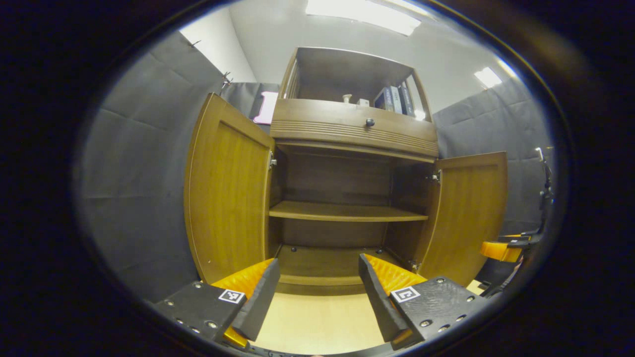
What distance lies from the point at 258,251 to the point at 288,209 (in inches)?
7.50

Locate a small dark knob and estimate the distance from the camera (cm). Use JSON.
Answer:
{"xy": [369, 122], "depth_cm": 43.4}

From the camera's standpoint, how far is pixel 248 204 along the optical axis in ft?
1.107

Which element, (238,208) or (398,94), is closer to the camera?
(238,208)

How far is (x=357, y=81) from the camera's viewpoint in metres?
0.730

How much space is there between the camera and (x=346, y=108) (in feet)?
1.499

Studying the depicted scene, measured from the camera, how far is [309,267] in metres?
0.583

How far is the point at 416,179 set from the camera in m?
0.586

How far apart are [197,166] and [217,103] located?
11.3 cm

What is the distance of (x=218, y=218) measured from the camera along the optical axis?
223mm

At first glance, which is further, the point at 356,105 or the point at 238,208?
the point at 356,105

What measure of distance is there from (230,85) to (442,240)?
1749 mm

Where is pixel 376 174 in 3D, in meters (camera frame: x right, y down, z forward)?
(0.320, -0.034, 0.820)

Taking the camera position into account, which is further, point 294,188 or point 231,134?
point 294,188

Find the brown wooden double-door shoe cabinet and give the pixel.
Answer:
(348,208)

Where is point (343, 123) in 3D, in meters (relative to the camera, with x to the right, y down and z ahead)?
(0.077, -0.193, 0.449)

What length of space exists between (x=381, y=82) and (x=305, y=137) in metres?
0.699

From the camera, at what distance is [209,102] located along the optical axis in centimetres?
16.1

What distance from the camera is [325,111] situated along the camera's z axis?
45.2 centimetres
